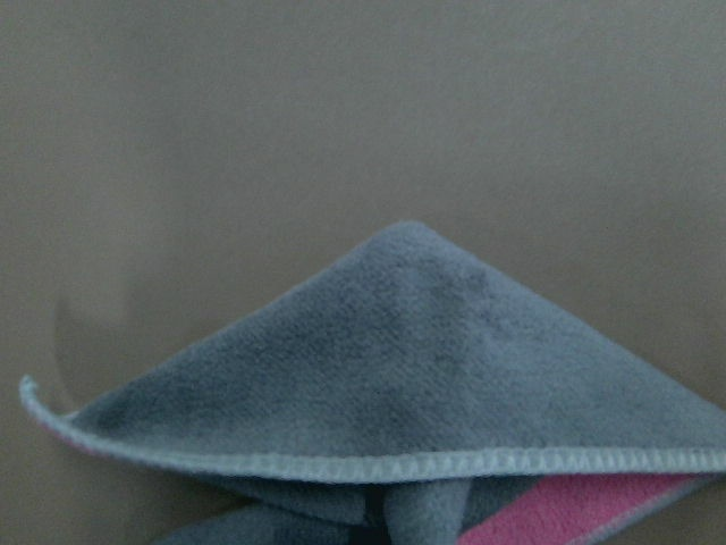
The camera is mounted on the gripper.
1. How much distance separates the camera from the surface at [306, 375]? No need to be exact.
Around 16cm.
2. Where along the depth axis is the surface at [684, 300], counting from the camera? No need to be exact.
16cm, roughly.
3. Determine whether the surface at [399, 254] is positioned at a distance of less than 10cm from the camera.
no
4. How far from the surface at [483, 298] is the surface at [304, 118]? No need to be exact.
Roughly 8cm in a straight line.
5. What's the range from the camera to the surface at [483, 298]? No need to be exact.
About 16cm.
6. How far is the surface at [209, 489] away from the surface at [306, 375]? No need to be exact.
The distance is about 5cm.
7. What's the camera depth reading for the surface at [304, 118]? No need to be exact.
The surface at [304, 118] sits about 16cm away.
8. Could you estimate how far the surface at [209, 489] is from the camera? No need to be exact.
Roughly 17cm from the viewpoint.
